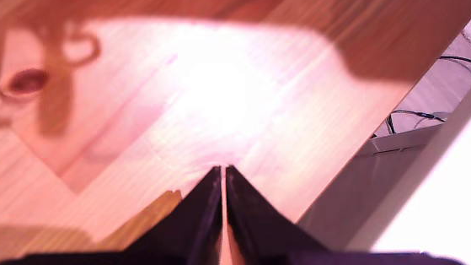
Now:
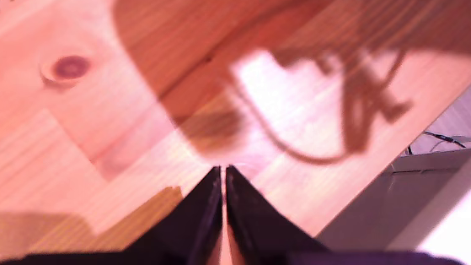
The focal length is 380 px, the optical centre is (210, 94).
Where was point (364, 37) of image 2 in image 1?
[325, 25]
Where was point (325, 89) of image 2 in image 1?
[291, 80]
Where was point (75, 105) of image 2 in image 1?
[36, 120]
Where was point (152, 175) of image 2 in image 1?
[123, 183]
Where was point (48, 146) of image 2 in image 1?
[11, 164]
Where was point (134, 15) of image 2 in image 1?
[90, 22]
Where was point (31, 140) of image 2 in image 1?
out of view
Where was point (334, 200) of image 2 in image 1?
[308, 190]
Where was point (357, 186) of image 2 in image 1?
[330, 173]
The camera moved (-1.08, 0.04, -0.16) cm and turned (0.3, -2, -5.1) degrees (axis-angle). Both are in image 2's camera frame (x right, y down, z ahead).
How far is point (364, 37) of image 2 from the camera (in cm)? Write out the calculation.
Match in image 1: (325, 25)
Lens distortion: small
With the camera's turn undone = (325, 25) rotated by (-0.3, 2, 5.1) degrees = (345, 37)
Parallax in x = 345 - 364 = -19 px
Pixels from centre = 345 - 210 = 135 px
Depth = (focal length * move right - pixels from centre * move ahead) / parallax = (380 * (-1.08) - 135 * (-0.16)) / (-19) = (-410.4 - (-21.6)) / (-19) = -388.8 / (-19) = 20.5 cm
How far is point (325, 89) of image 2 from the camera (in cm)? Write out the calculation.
Match in image 1: (291, 80)
Lens distortion: small
With the camera's turn undone = (291, 80) rotated by (-0.3, 2, 5.1) degrees = (306, 90)
Parallax in x = 306 - 325 = -19 px
Pixels from centre = 306 - 210 = 96 px
Depth = (focal length * move right - pixels from centre * move ahead) / parallax = (380 * (-1.08) - 96 * (-0.16)) / (-19) = (-410.4 - (-15.36)) / (-19) = -395.04 / (-19) = 20.8 cm
